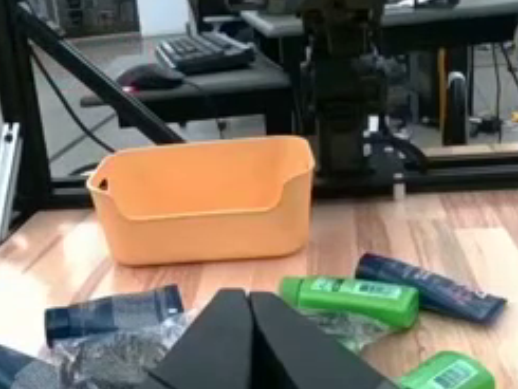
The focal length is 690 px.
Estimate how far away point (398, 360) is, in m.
0.444
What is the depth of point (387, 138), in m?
0.763
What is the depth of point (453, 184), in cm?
73.7
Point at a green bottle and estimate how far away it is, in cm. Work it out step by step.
Position in the image: (385, 303)
Edges: (282, 284), (417, 311)
Size in pixels = sqrt((417 - 282)^2 + (311 - 284)^2) = 138 px
Physical size: about 9.8 cm
Distance = focal length * physical size / size in pixels = 690 * 9.8 / 138 = 49.0 cm
